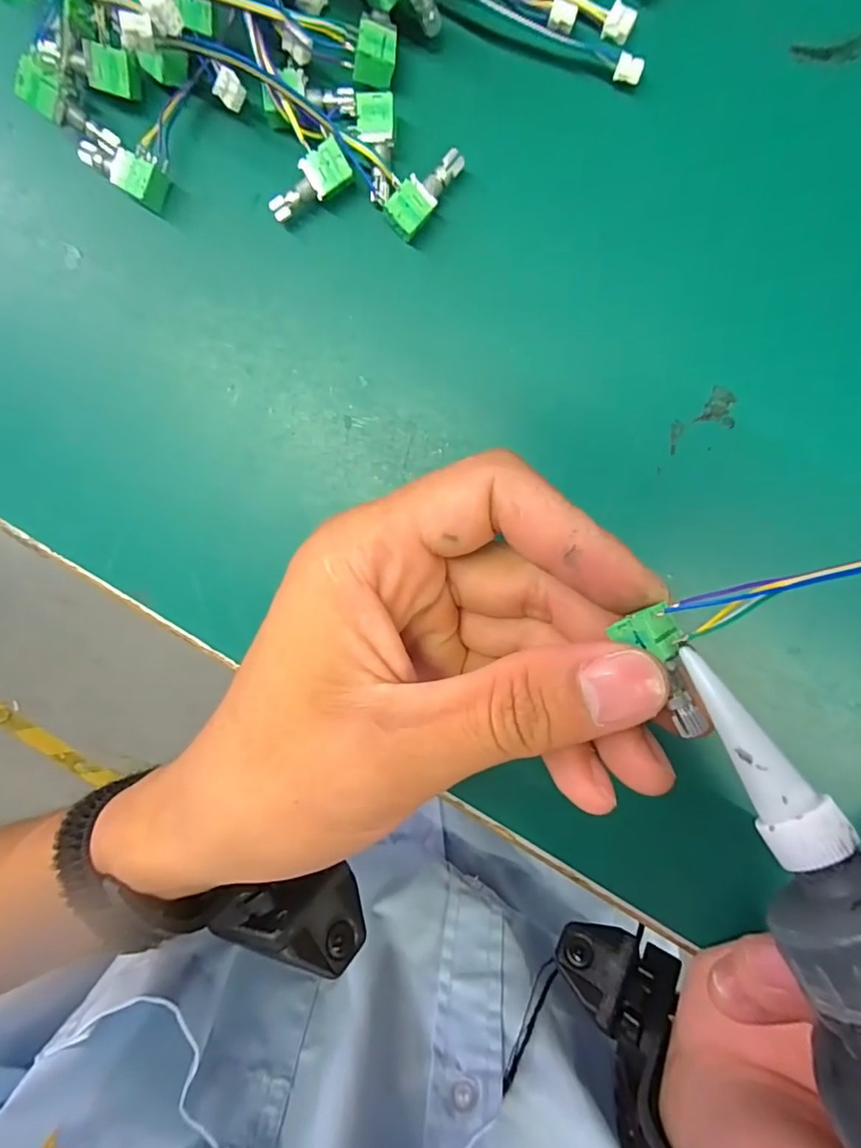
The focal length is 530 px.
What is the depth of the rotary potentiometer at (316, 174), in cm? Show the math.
Edge pixels: (271, 213), (345, 156)
True size ≈ 3.0 cm
Size in pixels = √((345 - 271)² + (213 - 156)²) = 93 px
Distance from the camera = focal length × true size / size in pixels = 530 × 3.0 / 93 = 17.1 cm
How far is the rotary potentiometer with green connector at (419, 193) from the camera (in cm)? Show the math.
Edge pixels: (458, 149), (393, 227)
True size ≈ 3.2 cm
Size in pixels = √((458 - 393)² + (227 - 149)²) = 102 px
Distance from the camera = focal length × true size / size in pixels = 530 × 3.2 / 102 = 16.6 cm
